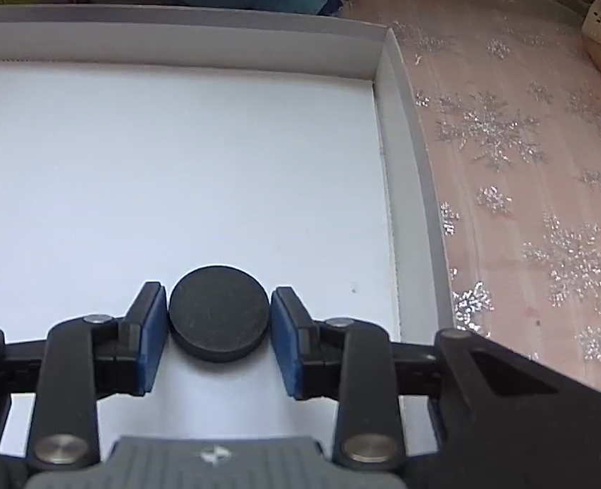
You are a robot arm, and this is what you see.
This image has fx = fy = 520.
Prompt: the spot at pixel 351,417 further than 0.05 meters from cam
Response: Yes

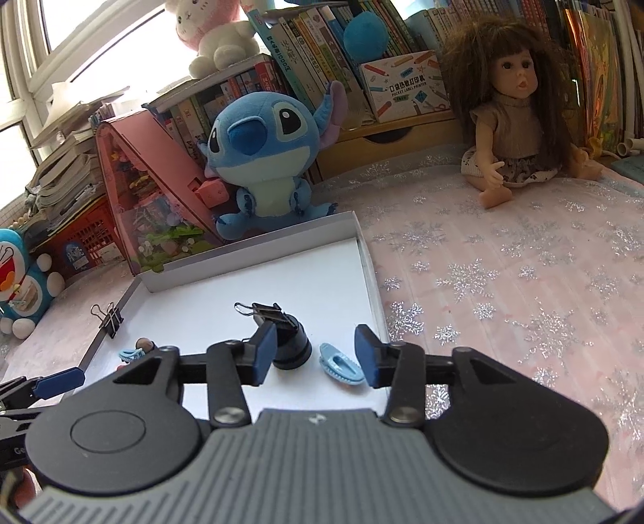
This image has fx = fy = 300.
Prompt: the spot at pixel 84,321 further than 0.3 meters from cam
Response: Yes

